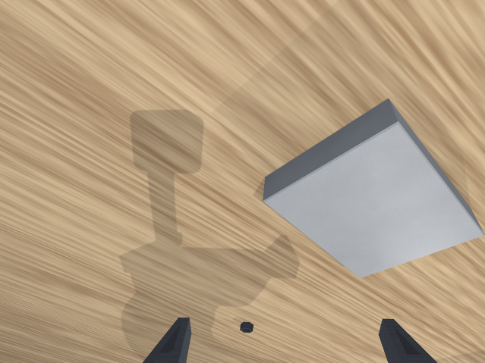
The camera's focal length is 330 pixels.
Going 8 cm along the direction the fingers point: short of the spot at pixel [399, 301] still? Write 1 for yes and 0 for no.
1
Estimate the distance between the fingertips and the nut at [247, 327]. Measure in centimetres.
The gap is 26.8 cm.
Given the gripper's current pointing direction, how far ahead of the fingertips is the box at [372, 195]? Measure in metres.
Around 0.081 m forward.
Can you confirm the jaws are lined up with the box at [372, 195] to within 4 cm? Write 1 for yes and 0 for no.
0
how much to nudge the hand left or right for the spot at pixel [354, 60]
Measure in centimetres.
That's 3.6 cm to the right.
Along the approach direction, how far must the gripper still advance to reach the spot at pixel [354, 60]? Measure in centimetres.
Around 8.6 cm to go.
